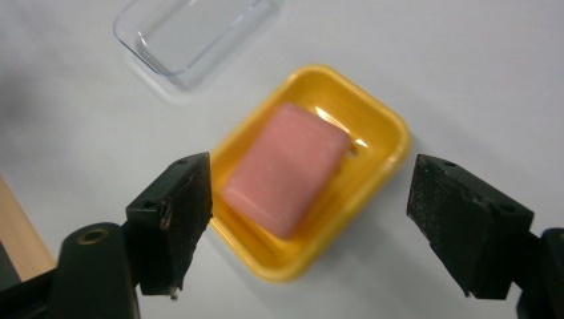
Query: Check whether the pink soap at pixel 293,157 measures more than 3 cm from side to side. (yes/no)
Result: yes
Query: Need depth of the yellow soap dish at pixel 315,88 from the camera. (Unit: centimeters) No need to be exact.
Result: 21 cm
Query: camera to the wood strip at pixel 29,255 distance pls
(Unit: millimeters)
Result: 224 mm
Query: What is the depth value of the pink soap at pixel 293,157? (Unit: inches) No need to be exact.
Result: 7 in
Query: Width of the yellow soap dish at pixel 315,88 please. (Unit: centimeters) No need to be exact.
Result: 9 cm
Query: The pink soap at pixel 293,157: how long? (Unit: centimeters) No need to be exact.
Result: 7 cm
